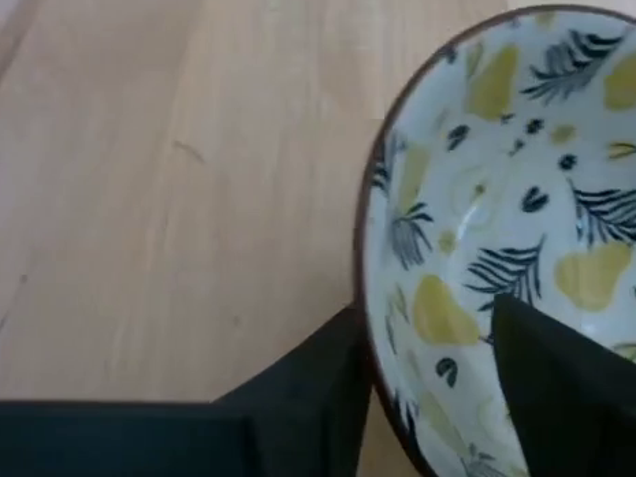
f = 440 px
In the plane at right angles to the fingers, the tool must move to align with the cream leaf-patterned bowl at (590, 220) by 2 inches to the right and 0 inches up.
